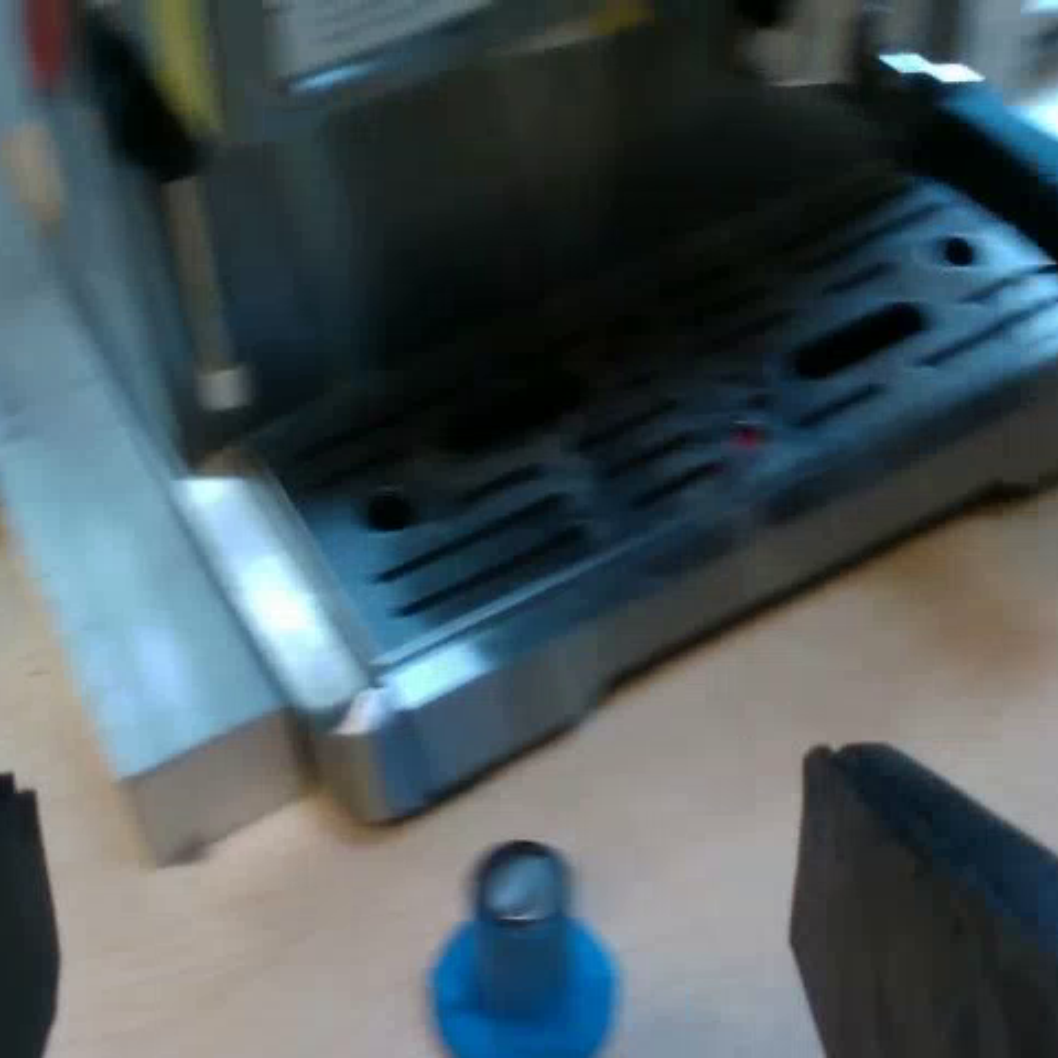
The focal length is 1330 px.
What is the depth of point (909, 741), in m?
0.412
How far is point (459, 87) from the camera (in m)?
0.406
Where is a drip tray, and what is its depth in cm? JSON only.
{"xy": [629, 463], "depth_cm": 42.4}
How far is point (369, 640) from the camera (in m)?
0.389
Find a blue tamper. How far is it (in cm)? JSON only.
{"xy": [523, 979], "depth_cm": 33.1}
